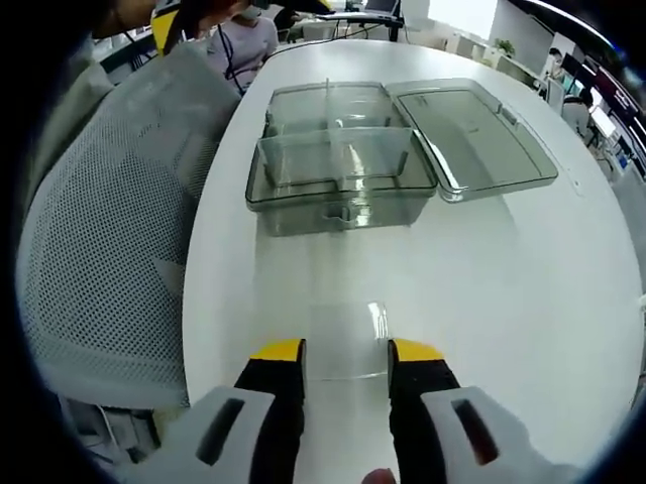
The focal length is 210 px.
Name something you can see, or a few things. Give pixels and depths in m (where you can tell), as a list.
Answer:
- white table (505, 282): 0.135 m
- grey mesh chair (101, 231)
- clear plastic organizer box (338, 187)
- clear divider (346, 328)

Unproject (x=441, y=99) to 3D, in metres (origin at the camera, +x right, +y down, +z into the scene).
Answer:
(0.109, -0.156, 0.167)

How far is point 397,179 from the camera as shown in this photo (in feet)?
0.567

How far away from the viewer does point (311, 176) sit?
17.0 centimetres

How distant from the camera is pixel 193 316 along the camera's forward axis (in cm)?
12.8

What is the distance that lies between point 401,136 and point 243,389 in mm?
171

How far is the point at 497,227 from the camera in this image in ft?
0.516

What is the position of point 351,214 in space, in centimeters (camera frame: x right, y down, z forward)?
(0.8, -2.0, 13.2)

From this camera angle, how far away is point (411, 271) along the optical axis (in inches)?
5.60

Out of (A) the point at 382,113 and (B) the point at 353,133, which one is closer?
(B) the point at 353,133

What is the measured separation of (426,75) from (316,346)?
51.2cm

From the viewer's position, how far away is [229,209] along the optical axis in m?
0.168

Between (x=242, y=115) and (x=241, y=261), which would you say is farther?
(x=242, y=115)

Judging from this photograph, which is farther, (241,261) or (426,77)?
(426,77)

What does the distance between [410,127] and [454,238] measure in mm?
94

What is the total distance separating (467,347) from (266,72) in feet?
1.812

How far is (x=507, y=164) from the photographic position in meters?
0.119

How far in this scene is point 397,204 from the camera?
0.413ft
